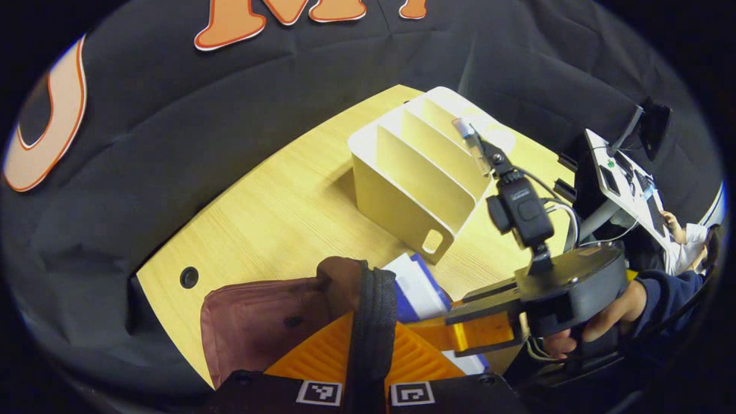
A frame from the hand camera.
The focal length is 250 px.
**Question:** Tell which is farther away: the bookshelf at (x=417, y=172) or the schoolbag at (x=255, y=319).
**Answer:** the bookshelf

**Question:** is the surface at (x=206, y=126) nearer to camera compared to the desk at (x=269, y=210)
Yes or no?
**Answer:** yes

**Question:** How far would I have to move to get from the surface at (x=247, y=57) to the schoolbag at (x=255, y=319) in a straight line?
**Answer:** approx. 495 mm

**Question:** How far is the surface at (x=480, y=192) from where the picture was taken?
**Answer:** approx. 431 mm

